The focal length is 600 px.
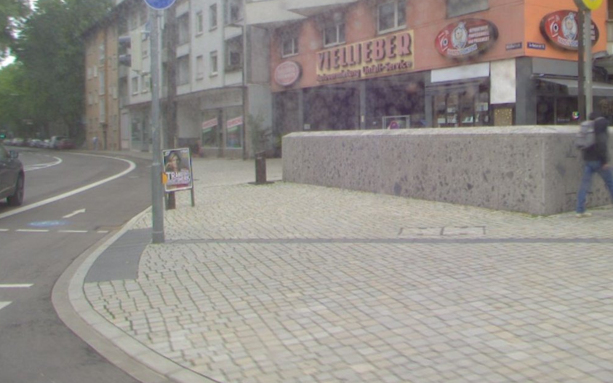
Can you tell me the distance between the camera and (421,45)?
22734 mm

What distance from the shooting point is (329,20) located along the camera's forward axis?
93.9ft

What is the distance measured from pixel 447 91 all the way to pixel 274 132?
13919mm

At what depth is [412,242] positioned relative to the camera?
27.3ft

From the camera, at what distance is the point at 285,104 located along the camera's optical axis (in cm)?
3472

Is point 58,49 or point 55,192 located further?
point 58,49

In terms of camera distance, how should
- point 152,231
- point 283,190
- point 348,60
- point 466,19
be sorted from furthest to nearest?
point 348,60 > point 466,19 > point 283,190 > point 152,231

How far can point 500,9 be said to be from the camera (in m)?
19.2

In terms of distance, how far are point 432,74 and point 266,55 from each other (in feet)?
46.1

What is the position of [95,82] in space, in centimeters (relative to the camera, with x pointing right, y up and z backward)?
(-2339, 1174, -6896)

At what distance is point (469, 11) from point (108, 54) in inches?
1970

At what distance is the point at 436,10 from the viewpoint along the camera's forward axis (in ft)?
72.0

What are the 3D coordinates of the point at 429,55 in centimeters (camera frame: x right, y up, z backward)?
(468, 497, -2240)

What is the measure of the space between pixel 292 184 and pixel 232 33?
2076cm

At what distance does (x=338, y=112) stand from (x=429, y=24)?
47.0ft

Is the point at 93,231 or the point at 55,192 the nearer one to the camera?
the point at 93,231

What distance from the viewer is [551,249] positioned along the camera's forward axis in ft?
24.3

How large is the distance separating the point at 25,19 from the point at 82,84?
446 inches

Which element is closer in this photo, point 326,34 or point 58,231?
point 58,231

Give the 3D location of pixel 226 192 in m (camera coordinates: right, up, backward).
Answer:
(-2.05, 0.00, -16.03)

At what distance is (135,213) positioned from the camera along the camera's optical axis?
45.3ft

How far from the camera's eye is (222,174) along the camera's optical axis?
24.6 metres

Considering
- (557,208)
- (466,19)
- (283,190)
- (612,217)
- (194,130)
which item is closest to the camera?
(612,217)
